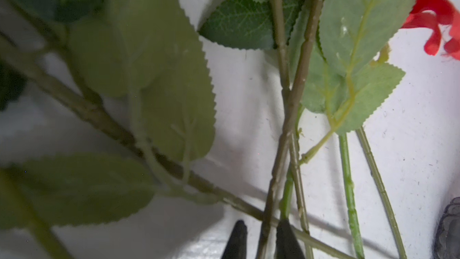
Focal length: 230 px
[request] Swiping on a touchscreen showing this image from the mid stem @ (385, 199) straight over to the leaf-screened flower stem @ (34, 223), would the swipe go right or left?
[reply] left
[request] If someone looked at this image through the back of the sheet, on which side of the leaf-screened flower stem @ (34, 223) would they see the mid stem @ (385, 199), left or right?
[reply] left
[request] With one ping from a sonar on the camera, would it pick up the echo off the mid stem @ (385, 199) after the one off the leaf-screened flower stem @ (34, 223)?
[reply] yes
